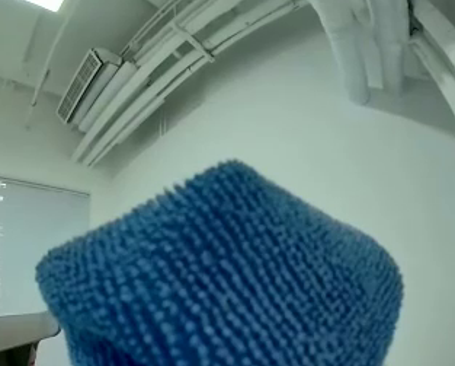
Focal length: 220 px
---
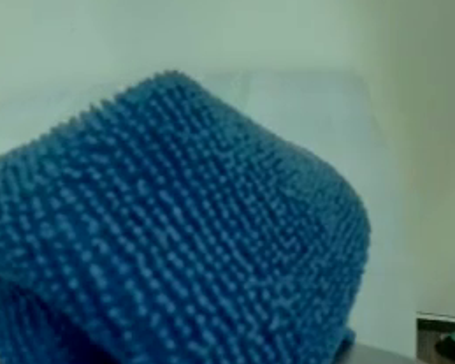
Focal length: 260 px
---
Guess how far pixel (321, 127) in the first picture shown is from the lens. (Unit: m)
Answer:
1.23
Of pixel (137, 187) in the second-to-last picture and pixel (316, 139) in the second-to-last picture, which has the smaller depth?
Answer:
pixel (316, 139) in the second-to-last picture
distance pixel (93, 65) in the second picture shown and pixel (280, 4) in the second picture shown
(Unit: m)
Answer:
0.33
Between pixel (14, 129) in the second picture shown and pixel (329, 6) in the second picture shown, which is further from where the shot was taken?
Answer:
pixel (14, 129) in the second picture shown
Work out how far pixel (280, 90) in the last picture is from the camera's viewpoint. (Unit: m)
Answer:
0.32
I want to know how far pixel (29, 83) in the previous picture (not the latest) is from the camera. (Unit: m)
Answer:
1.94
